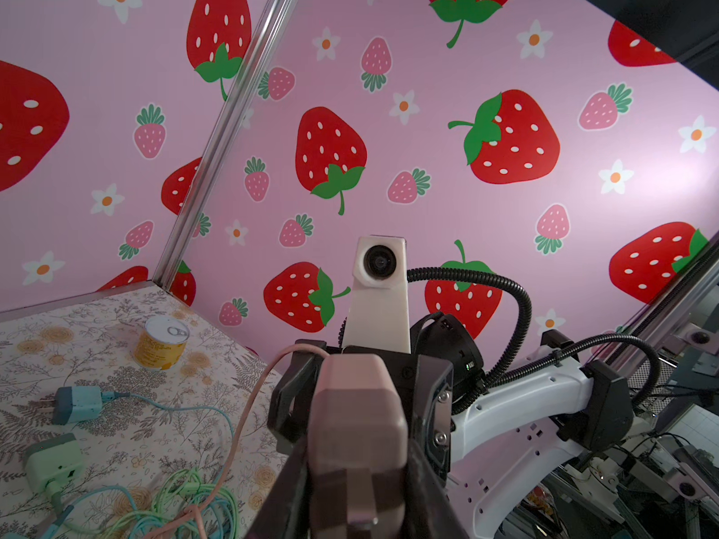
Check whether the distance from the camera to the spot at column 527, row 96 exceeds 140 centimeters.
no
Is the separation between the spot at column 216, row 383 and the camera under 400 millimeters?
no
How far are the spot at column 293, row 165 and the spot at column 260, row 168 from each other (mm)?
Just about 84 millimeters.
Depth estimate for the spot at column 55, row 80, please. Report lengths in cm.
Around 40.9 centimeters.
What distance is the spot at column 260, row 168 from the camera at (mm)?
Looks like 731 millimeters.
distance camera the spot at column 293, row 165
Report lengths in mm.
Close to 717 millimeters.
